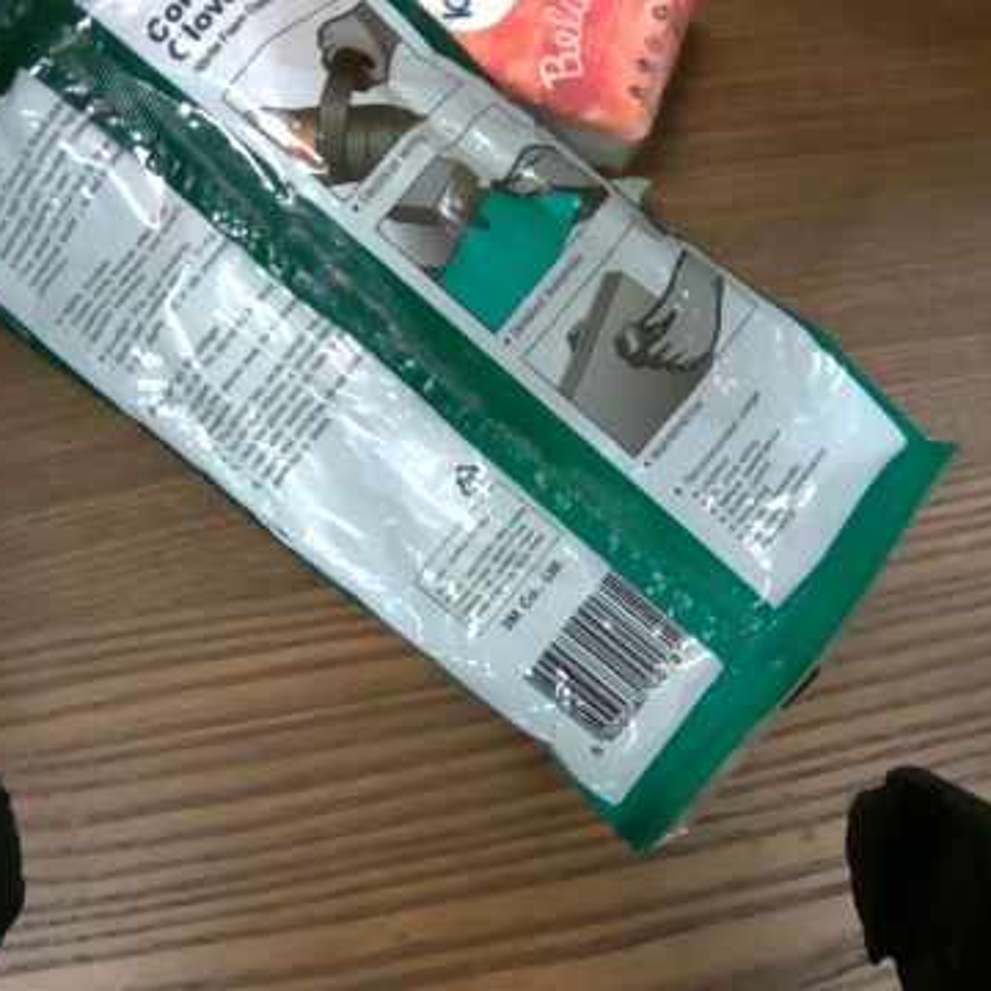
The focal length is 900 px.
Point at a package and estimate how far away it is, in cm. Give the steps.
Location: (584, 463)
Edge pixels: (231, 493), (535, 127)
Span in pixels = √((535 − 231)² + (493 − 127)²) = 476 px
Physical span ≈ 12.0 cm
Depth = focal length × physical span ÷ span in pixels = 900 × 12.0 ÷ 476 = 22.7 cm
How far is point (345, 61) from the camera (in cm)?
21.8
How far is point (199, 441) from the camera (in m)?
0.224
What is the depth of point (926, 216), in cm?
28.9
